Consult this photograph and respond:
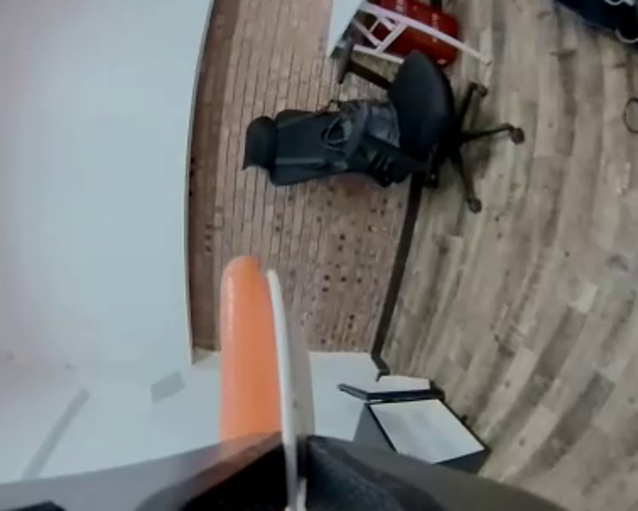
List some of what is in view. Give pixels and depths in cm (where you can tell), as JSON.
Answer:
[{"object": "food", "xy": [245, 355], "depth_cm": 11.1}, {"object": "plate", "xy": [287, 380]}]

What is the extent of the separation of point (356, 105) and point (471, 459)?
1.793m

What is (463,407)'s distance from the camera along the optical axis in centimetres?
105.0

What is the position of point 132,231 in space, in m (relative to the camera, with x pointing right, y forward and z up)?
(-1.003, 1.199, 0.163)

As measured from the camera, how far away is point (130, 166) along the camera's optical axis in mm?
1137

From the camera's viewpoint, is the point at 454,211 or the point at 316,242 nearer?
the point at 454,211

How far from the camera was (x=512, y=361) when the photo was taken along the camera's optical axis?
34.46 inches

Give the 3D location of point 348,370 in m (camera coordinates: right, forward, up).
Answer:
(0.218, 1.666, -0.799)

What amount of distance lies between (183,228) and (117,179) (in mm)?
454

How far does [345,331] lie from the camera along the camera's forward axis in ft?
5.917

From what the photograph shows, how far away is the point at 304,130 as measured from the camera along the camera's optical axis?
132.8cm

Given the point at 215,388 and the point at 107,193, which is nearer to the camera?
the point at 107,193

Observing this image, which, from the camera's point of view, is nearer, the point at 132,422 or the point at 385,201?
the point at 132,422

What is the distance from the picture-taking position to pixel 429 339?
1.418m

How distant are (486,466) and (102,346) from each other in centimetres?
227.1

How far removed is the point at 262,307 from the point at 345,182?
1547mm

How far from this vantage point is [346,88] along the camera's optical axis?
146.5cm

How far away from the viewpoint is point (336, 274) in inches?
66.44
